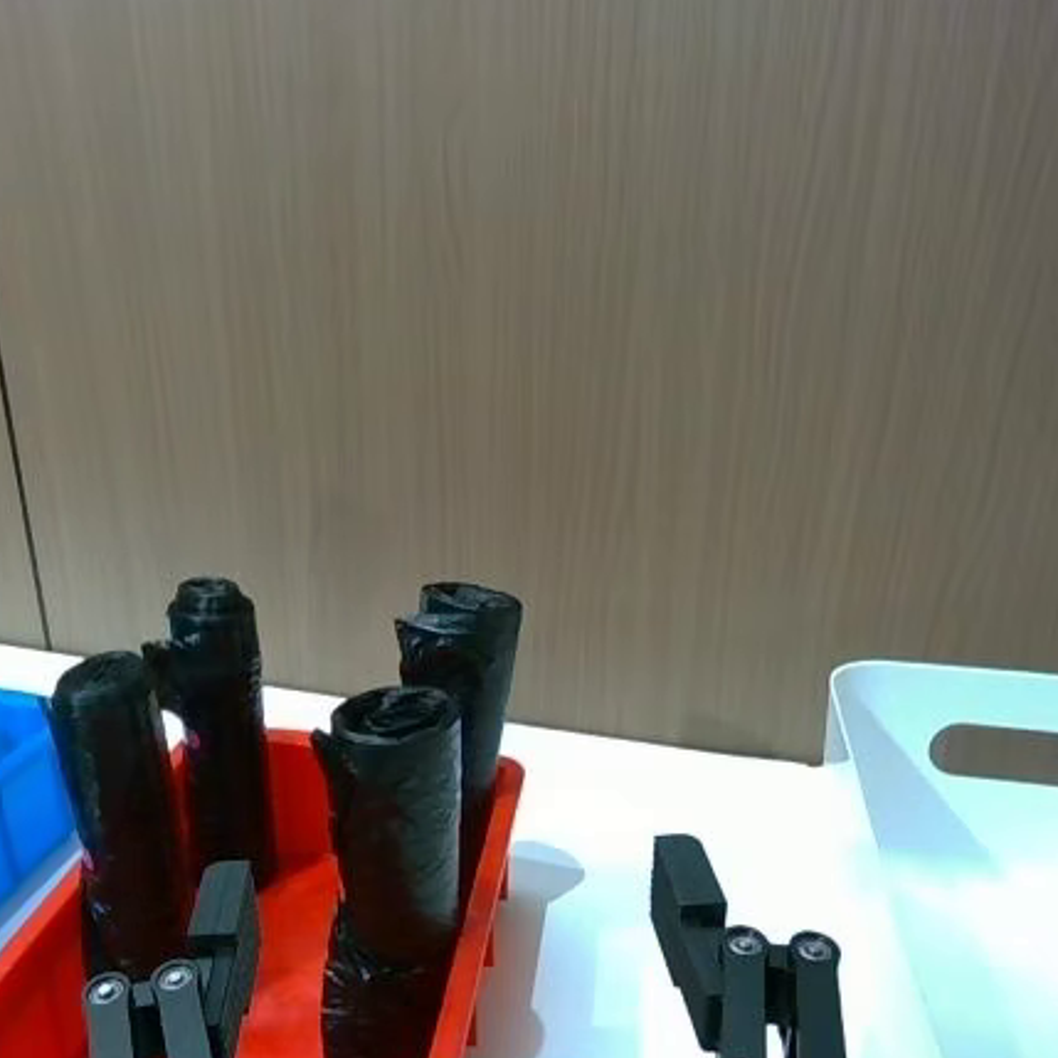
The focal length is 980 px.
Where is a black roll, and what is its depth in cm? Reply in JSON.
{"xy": [104, 713], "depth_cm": 35.6}
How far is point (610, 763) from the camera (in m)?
0.618
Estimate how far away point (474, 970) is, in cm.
35.4
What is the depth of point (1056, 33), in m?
0.444
